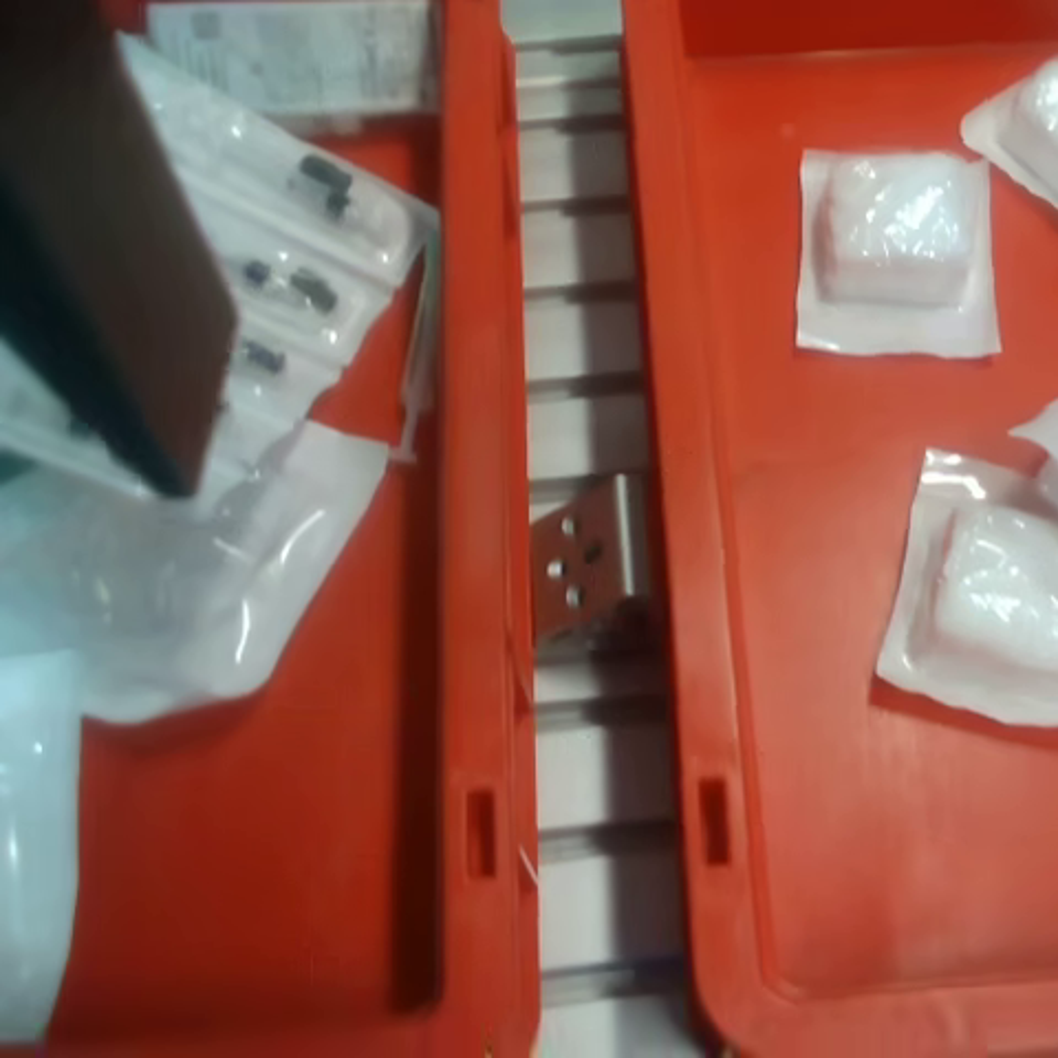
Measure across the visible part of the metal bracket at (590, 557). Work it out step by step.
Real size: about 4.5 cm
Opposite edges: (588, 493), (593, 639)
Size in pixels = sqrt((593 - 588)^2 + (639 - 493)^2) = 146 px
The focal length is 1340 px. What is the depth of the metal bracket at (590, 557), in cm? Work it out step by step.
Distance from the camera = focal length * real size / size in pixels = 1340 * 4.5 / 146 = 41.3 cm
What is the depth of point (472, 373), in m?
0.381
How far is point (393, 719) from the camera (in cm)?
40.9
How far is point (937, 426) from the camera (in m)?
0.459
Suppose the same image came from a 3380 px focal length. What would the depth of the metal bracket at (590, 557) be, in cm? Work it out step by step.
Distance from the camera = focal length * real size / size in pixels = 3380 * 4.5 / 146 = 104.2 cm
